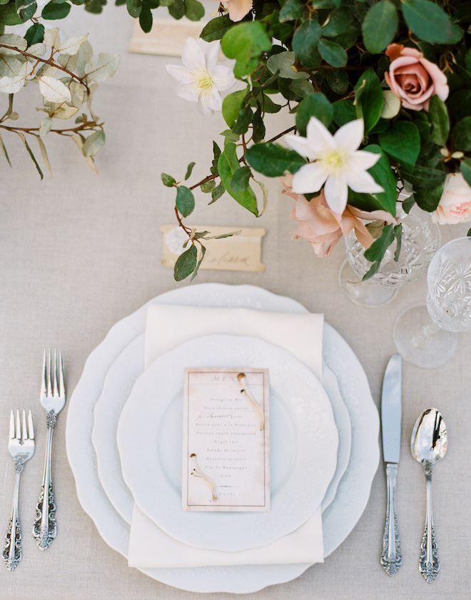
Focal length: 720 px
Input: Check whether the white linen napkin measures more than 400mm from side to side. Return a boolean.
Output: False
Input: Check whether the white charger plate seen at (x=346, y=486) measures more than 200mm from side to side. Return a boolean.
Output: True
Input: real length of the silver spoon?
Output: Approximately 182mm
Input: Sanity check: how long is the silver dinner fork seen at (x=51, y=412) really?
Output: Approximately 208mm
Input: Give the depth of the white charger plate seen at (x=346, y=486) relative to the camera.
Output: Approximately 724mm
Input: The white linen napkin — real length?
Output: Approximately 267mm
